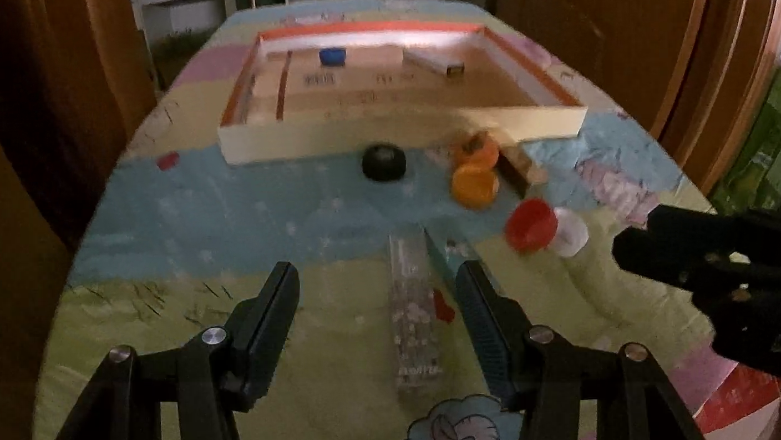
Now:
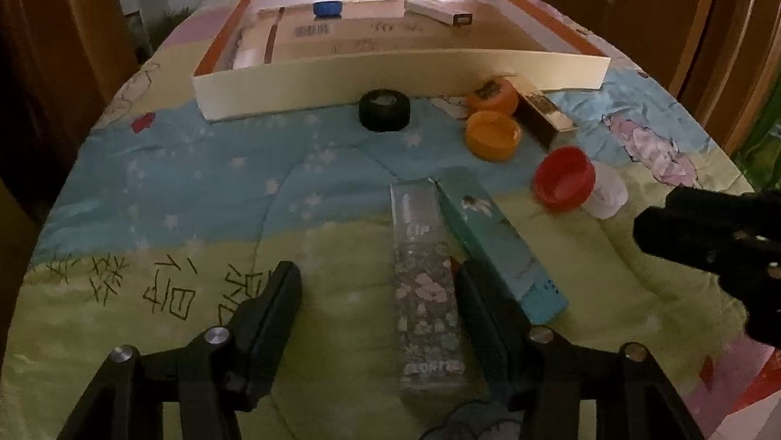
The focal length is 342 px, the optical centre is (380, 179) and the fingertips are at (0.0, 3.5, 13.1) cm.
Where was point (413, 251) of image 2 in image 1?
[405, 285]
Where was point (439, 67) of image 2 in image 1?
[432, 125]
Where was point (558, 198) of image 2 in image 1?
[527, 241]
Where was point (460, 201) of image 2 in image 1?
[443, 245]
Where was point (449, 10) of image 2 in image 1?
[443, 60]
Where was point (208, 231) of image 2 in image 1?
[240, 265]
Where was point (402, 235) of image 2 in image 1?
[397, 272]
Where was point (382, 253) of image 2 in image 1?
[382, 285]
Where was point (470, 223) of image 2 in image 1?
[451, 263]
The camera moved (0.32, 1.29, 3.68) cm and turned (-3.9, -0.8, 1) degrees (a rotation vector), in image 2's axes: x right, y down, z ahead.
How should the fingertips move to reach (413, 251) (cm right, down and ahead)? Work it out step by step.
Match in image 1: (405, 285)
Lens distortion: small
Without the rotation = (405, 285) rotated by (3.9, 0.8, -1) degrees = (411, 260)
Disparity in y = 260 - 251 = 9 px, too small to triangulate
Depth by eye ≈ 11.5 cm
Right of the camera = (x - centre x) × depth / focal length = (413 - 380) × 11.5 / 342 = 1.1 cm
Down from the camera = (y - centre y) × depth / focal length = (251 - 179) × 11.5 / 342 = 2.4 cm
From the fingertips = (right, down, depth) - fingertips = (1.1, 2.4, 11.5) - (0.0, 3.5, 13.1) = (1.1, -1.1, -1.6) cm
Between the fingers? maybe
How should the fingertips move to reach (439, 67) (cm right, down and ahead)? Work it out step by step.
Match in image 1: (432, 125)
Lens distortion: too large to triangulate
Depth by eye ≈ 19.8 cm
Right of the camera ≈ 3.6 cm
Down from the camera ≈ -6.8 cm
From the fingertips = (right, down, depth) - fingertips = (3.6, -6.8, 19.8) - (0.0, 3.5, 13.1) = (3.6, -10.3, 6.7) cm
Between the fingers? no
